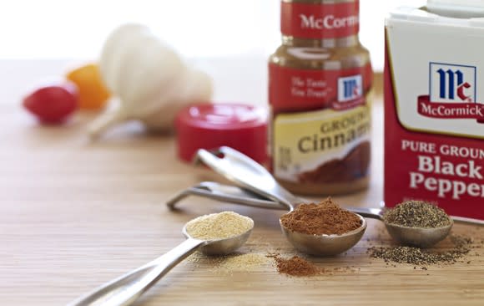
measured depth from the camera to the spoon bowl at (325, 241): 0.460 m
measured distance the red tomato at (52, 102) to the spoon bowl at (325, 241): 0.248 m
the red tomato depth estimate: 0.661 m
